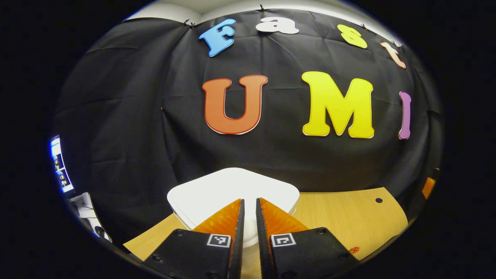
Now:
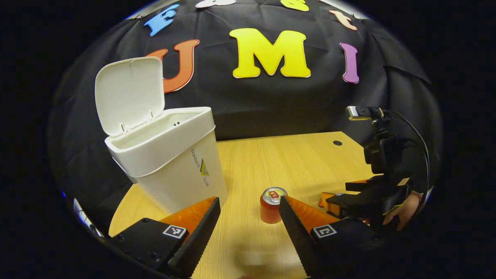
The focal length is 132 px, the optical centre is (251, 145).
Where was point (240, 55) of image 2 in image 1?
[313, 108]
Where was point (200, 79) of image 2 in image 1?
[266, 125]
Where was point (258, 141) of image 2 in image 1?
[310, 197]
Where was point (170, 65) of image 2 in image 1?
[234, 102]
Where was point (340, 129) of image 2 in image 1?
[384, 185]
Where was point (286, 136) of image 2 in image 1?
[336, 192]
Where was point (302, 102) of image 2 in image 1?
[359, 162]
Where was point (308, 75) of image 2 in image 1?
[371, 135]
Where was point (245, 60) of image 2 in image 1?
[316, 115]
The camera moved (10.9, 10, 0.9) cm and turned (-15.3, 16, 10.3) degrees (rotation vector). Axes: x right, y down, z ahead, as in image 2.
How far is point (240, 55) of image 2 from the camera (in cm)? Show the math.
In image 1: (313, 108)
Lens distortion: too large to triangulate
Depth ≈ 41.5 cm
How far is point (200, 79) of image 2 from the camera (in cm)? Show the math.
In image 1: (266, 125)
Lens distortion: too large to triangulate
Depth ≈ 44.7 cm
